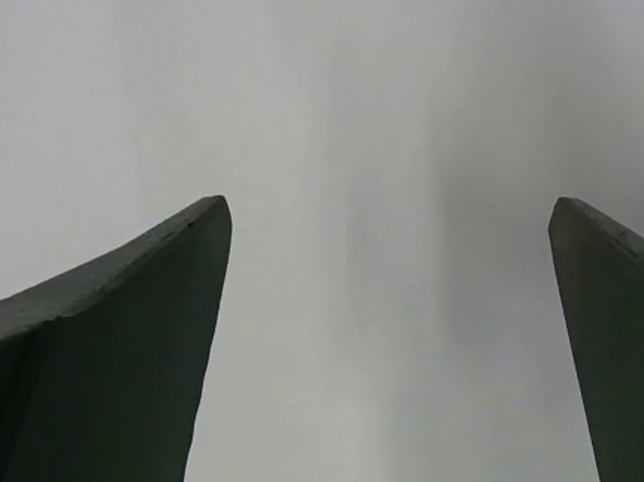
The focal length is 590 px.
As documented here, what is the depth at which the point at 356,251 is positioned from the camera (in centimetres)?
26.1

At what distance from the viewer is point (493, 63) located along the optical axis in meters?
0.235

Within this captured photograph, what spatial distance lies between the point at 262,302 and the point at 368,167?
3.25 inches

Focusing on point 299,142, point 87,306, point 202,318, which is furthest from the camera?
point 299,142

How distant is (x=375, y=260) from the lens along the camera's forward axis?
0.255 m

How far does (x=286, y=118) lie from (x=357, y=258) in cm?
8.2

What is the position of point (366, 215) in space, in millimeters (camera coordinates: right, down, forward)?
(20, -11, 260)

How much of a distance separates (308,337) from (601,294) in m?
0.173

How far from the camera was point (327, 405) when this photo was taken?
0.260 m

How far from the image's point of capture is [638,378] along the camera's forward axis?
0.095 metres

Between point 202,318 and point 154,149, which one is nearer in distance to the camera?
point 202,318

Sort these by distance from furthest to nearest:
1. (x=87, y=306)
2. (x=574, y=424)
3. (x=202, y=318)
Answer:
1. (x=574, y=424)
2. (x=202, y=318)
3. (x=87, y=306)

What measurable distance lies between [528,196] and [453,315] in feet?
0.185

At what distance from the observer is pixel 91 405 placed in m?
0.094

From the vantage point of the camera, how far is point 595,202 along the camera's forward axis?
208 mm

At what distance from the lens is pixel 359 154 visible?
26.5cm

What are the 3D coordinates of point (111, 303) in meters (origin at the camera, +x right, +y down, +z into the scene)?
(-0.033, 0.010, 0.098)

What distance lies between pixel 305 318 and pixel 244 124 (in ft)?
0.347

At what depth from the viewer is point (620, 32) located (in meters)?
0.209

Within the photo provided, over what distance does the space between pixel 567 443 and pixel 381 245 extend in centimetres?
10.8

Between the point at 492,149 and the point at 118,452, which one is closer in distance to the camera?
the point at 118,452

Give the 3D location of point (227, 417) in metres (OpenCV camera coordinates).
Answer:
(-0.045, 0.085, 0.289)

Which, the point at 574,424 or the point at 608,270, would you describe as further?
the point at 574,424
